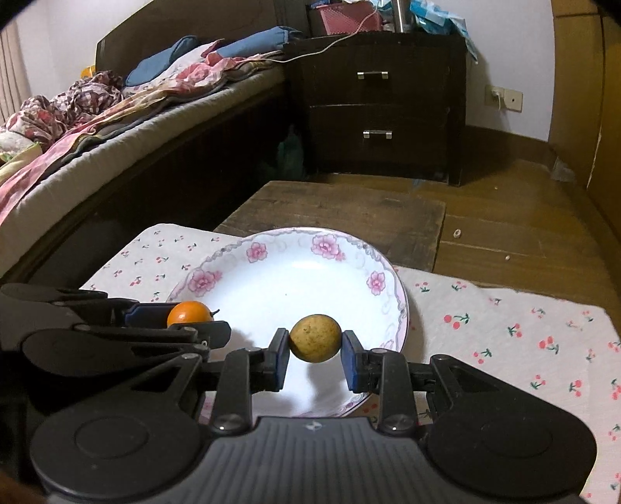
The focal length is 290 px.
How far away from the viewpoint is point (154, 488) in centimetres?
3.2

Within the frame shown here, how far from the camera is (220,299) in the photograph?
244mm

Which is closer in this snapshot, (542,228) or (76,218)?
(76,218)

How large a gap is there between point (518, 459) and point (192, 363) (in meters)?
0.090

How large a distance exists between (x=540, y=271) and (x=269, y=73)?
91.7 centimetres

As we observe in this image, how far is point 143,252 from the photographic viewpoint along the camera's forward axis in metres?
0.338

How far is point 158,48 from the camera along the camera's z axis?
3.312 ft

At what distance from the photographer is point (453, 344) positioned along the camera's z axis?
0.604 ft

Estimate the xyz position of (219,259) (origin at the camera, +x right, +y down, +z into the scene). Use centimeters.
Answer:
(-8.6, -0.9, 25.4)

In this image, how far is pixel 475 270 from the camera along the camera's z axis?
1.916 ft

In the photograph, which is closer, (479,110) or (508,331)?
(508,331)

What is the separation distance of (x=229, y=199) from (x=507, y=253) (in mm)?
705

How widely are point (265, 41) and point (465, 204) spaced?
842 mm

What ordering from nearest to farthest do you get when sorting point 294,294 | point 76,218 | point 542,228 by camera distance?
point 294,294 < point 76,218 < point 542,228

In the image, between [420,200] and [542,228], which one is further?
[542,228]

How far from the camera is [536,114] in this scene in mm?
807

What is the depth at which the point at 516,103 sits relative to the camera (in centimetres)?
83.0

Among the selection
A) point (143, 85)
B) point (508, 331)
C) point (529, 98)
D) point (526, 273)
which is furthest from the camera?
point (143, 85)

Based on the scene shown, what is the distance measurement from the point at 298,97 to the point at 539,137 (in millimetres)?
1028

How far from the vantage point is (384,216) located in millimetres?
338

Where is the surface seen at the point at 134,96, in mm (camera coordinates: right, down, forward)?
(-378, -365, 442)

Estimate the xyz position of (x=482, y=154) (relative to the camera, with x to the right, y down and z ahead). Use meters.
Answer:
(0.712, -0.484, 1.004)

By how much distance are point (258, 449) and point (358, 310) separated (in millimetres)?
171
